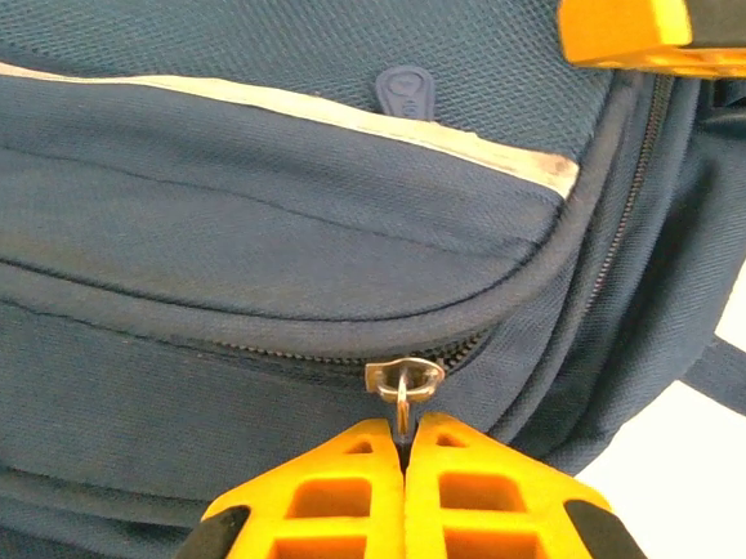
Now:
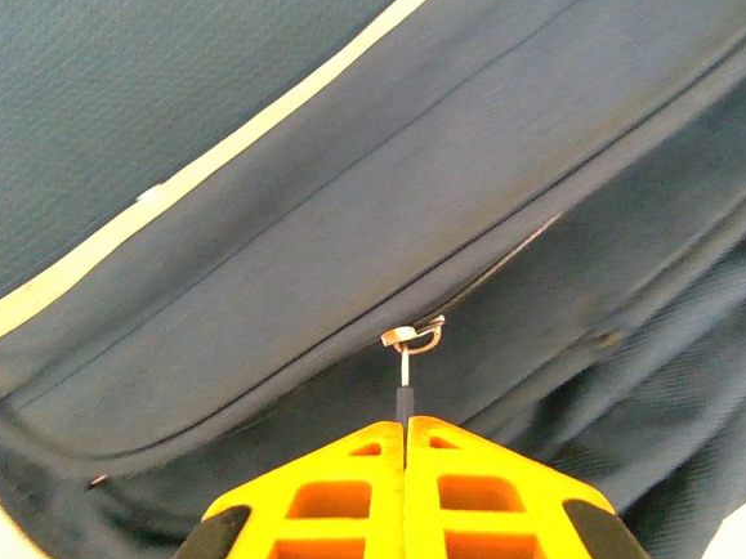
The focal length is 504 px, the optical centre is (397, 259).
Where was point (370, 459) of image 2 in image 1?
on the gripper
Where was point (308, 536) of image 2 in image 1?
on the gripper
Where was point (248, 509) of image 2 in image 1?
on the gripper
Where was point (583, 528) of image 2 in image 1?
on the gripper
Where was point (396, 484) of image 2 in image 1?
on the gripper
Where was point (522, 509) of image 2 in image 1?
on the gripper
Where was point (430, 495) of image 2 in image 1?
on the gripper
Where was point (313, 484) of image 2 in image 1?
on the gripper
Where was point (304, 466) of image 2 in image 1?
on the gripper
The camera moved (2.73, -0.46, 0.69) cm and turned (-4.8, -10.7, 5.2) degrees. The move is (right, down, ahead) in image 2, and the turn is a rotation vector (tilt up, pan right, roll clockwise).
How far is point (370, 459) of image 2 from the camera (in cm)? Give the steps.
Same point in image 1: it moves with the camera, so can't triangulate
Depth by eye ≈ 7.6 cm
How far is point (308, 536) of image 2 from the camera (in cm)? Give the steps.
Same point in image 1: it moves with the camera, so can't triangulate
Depth by eye ≈ 5.9 cm
